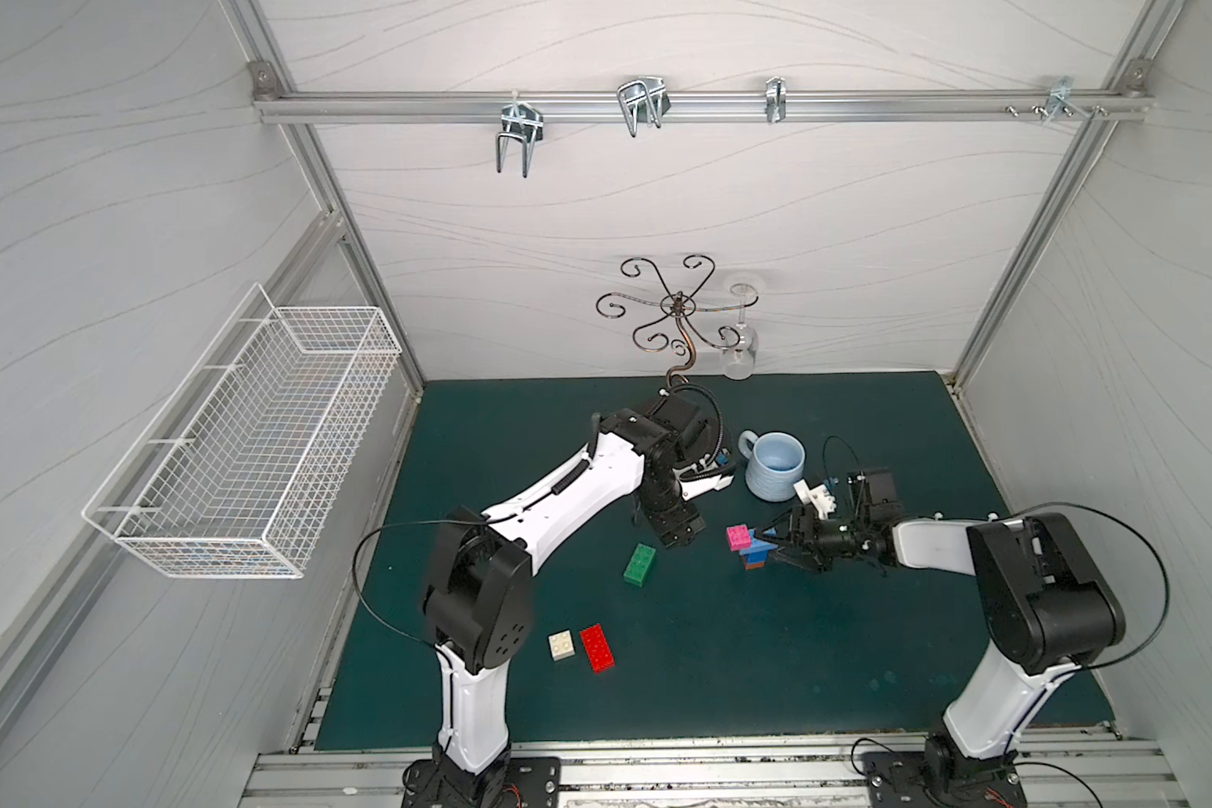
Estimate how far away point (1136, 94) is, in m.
0.793
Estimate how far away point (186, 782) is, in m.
0.658
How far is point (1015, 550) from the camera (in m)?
0.529
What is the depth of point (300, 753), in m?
0.799
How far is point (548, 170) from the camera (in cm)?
88.7
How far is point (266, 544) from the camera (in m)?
0.553
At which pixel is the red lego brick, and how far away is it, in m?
(600, 655), 0.849 m
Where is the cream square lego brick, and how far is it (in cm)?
(562, 646), 85.8 cm
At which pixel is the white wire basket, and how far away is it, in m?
(242, 473), 0.694 m
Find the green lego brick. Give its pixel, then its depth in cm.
(637, 571), 94.2 cm
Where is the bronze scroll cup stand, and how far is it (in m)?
(680, 307), 0.904 m
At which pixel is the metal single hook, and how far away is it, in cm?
(776, 107), 79.5 cm
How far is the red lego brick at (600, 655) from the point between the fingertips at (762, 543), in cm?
30.5
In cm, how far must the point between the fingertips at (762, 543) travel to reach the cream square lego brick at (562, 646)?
34.9
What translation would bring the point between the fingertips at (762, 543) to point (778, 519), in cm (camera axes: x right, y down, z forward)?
1.8, -4.6, -4.5
